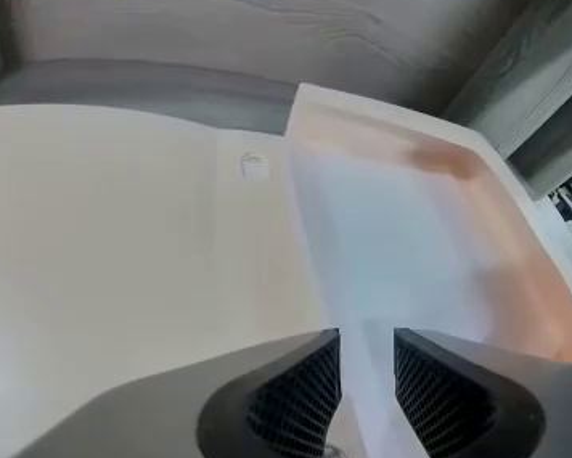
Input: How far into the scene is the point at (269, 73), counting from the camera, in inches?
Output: In this image, the depth of the point at (269, 73) is roughly 10.1 in.
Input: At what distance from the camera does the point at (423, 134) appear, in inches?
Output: Looking through the camera, the point at (423, 134) is about 7.1 in away.
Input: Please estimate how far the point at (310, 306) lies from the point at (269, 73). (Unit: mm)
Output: The point at (310, 306) and the point at (269, 73) are 253 mm apart.
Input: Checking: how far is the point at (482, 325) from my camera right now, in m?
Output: Relative to the camera, the point at (482, 325) sits at a depth of 0.152 m.
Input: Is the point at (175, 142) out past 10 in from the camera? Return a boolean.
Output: false
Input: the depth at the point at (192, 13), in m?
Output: The range from the camera to the point at (192, 13) is 0.195 m.
